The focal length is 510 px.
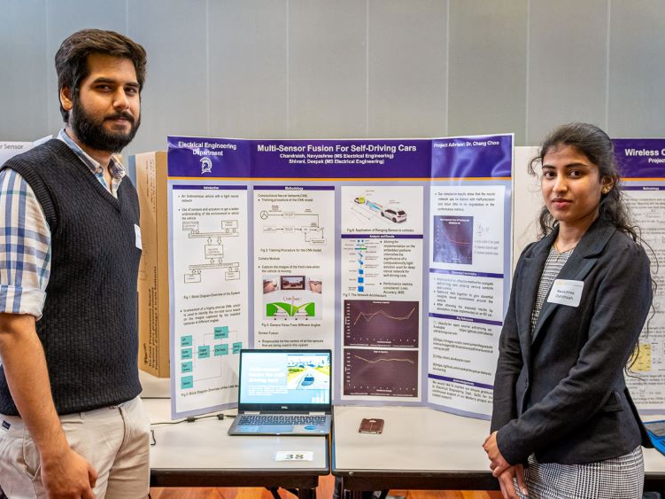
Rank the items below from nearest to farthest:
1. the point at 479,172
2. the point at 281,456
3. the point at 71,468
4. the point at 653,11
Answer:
the point at 71,468 → the point at 281,456 → the point at 479,172 → the point at 653,11

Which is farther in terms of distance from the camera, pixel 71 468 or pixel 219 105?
pixel 219 105

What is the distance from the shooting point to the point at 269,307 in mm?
2387

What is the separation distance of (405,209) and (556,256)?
88cm

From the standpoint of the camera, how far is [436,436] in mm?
2106

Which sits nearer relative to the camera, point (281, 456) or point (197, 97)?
point (281, 456)

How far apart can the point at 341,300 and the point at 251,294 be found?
42cm

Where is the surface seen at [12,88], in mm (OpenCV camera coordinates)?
(-2332, -1175, 3681)

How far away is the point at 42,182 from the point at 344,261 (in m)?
1.41

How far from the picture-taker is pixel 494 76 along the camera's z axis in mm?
3637

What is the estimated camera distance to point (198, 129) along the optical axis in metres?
3.70

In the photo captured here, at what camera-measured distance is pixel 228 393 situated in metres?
2.32

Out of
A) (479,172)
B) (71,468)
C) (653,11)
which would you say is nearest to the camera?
(71,468)

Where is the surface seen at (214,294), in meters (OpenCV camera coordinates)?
(-0.53, 0.20, 2.28)

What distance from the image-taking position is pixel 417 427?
2191 mm

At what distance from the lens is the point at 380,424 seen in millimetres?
2188

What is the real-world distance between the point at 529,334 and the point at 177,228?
1.45 m

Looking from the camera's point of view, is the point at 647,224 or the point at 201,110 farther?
the point at 201,110

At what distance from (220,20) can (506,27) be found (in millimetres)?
2008

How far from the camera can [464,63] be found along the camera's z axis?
143 inches

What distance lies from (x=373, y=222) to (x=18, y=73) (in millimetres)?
3020

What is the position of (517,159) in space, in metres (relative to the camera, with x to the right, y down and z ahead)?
(0.84, -0.41, 2.35)

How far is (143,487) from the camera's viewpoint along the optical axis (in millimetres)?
1572
